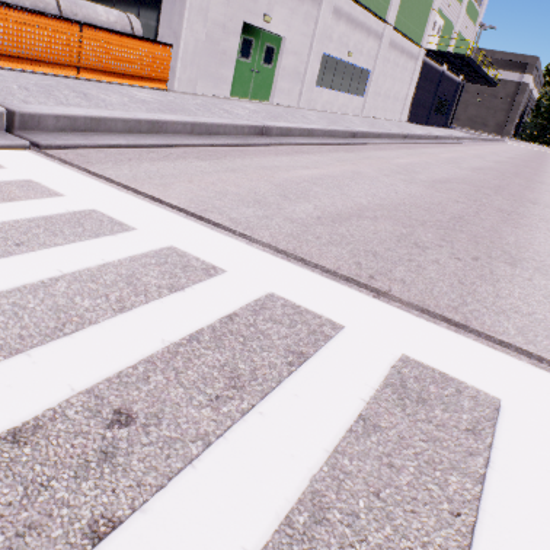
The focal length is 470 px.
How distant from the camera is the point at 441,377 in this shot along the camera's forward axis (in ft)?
6.73

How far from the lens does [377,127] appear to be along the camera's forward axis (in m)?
22.0

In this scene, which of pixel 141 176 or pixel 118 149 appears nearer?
pixel 141 176

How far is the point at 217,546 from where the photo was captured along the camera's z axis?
3.74 ft

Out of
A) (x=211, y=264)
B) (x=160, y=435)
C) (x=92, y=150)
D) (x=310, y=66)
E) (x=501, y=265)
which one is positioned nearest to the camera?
(x=160, y=435)

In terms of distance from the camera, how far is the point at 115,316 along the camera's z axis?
1.90m

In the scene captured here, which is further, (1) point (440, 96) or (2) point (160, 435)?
(1) point (440, 96)

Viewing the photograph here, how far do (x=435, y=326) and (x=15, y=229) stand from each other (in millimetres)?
2292

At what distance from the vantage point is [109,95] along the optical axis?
9.23 m

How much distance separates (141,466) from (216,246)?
5.63 ft

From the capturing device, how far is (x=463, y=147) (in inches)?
781

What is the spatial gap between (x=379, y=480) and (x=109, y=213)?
2.31 meters

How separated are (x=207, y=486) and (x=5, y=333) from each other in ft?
3.03

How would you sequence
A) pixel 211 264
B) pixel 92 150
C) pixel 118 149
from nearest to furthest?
1. pixel 211 264
2. pixel 92 150
3. pixel 118 149

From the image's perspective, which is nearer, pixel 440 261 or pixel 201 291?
pixel 201 291

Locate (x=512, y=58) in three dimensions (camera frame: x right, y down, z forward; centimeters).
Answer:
(3235, -2965, 6196)

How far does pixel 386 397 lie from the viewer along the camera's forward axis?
1825 mm

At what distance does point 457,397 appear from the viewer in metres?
1.94

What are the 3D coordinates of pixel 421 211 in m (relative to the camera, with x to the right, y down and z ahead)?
(1.62, -0.73, 5.20)

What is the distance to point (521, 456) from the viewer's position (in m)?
1.70

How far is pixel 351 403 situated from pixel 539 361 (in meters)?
1.29

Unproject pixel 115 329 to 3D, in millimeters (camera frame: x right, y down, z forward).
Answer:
(-622, 204, 1819)

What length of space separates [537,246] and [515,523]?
406 cm
